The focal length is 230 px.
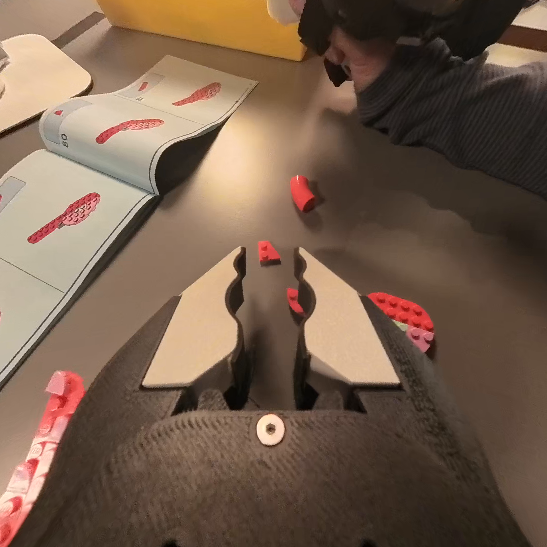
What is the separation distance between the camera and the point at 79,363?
0.145m

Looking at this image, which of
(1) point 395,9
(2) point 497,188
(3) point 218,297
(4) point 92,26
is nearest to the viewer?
(3) point 218,297

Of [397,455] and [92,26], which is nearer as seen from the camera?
[397,455]

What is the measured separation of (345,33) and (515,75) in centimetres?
12.8

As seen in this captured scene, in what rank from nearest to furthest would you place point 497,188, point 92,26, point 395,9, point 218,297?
point 218,297 < point 395,9 < point 497,188 < point 92,26

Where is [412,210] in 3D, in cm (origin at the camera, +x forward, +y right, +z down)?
(18.9, 11.5, -5.2)

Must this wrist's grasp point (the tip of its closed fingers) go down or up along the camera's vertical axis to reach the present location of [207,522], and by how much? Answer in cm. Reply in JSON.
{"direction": "down", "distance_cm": 5.7}

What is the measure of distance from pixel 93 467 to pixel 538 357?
8.95 inches

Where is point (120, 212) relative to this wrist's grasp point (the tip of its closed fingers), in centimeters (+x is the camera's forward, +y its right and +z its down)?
(2.8, -12.0, -3.3)

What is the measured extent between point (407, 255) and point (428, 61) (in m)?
0.146

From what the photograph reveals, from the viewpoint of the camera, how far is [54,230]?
0.176 m

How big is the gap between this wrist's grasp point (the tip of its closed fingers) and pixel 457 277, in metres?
0.135

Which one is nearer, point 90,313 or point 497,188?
point 90,313

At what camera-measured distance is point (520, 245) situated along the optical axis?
176 millimetres

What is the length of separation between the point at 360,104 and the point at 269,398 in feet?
0.827

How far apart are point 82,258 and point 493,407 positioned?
285 mm

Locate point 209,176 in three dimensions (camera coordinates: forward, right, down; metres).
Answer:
(0.204, -0.057, -0.086)

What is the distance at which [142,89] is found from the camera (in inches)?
9.89

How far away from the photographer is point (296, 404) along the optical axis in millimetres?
136

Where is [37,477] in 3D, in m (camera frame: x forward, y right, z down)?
(0.085, -0.087, 0.075)

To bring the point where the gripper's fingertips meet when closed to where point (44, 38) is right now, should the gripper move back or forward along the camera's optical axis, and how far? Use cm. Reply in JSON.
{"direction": "forward", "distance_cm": 13.6}

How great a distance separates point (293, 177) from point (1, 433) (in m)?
0.246

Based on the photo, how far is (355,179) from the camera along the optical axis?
0.664 ft

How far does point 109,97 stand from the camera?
0.759 ft

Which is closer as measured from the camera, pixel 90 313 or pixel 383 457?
pixel 383 457

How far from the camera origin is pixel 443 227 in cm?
18.3

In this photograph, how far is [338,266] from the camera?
0.559 feet
